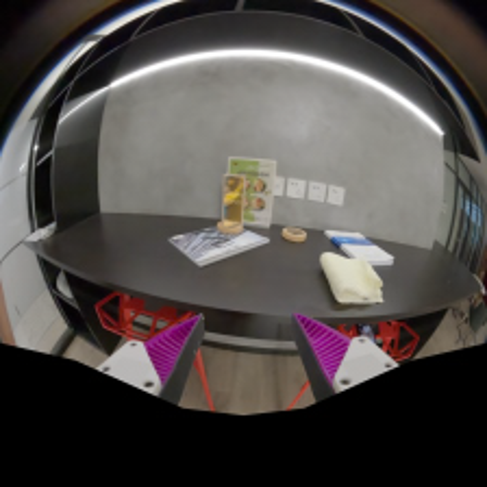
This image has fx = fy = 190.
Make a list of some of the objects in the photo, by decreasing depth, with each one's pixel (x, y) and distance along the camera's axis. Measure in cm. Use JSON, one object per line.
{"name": "white wall socket", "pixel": [279, 183], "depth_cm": 84.5}
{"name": "white wall socket", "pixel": [296, 188], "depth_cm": 84.2}
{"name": "white wall socket", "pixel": [316, 190], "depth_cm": 83.3}
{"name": "white wall socket", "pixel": [335, 194], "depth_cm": 82.8}
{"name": "magazine", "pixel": [259, 175], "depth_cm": 79.2}
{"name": "round wooden object", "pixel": [290, 233], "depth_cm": 75.1}
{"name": "round wooden object", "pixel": [229, 229], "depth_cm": 73.4}
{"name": "blue and white book", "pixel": [353, 244], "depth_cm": 70.8}
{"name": "yellow picture stand", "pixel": [233, 188], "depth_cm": 68.8}
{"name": "red metal chair", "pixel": [129, 307], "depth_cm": 67.0}
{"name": "red metal chair", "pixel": [342, 329], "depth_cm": 65.3}
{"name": "magazine", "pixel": [205, 246], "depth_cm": 62.7}
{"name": "cream folded cloth", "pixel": [353, 281], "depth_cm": 43.4}

